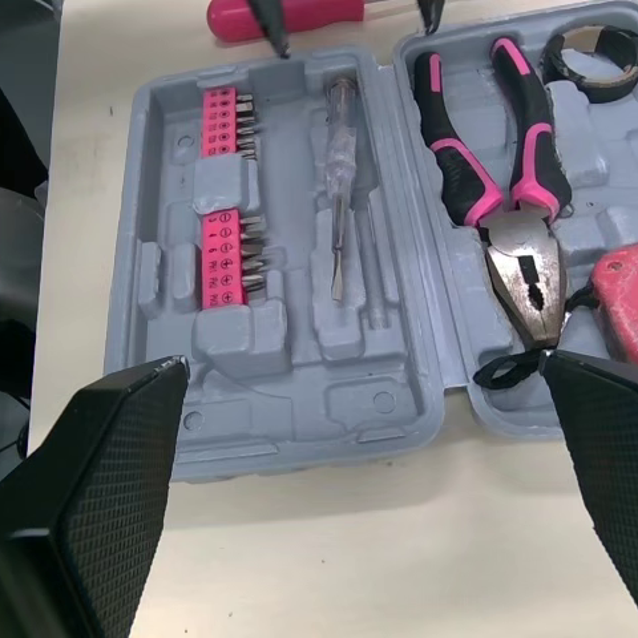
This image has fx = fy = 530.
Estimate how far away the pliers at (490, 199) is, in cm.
20.7
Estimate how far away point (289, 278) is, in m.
0.21
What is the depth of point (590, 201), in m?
0.21
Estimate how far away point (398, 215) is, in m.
0.21
